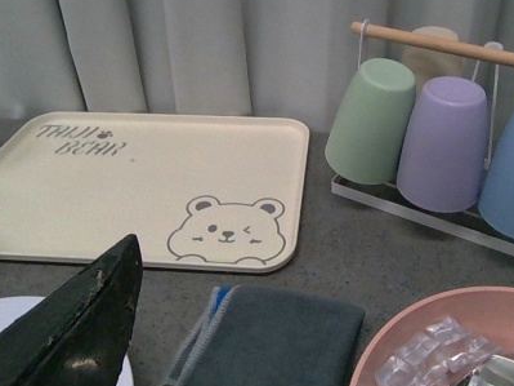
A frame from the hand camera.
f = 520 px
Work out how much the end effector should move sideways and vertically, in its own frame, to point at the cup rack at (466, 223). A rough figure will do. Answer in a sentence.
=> Go 15 centimeters right and 25 centimeters down.
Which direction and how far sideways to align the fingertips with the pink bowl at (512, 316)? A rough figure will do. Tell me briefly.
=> Around 13 centimeters right.
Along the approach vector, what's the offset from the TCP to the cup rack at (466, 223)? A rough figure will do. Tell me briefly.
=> 31 centimeters from the fingertips.
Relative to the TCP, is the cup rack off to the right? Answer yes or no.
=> Yes.
